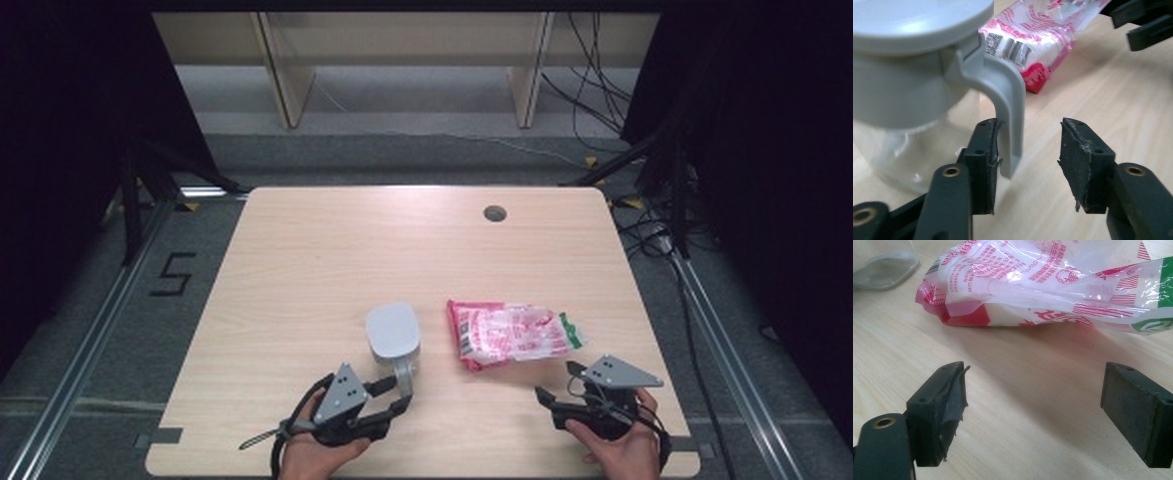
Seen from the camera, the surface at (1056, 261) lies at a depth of 6.2 in.
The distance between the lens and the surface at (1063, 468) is 5.0 in.
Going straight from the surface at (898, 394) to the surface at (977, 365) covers 2.4 in.
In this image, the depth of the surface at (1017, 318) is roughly 5.8 in.
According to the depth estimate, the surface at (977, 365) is 6.8 in from the camera.
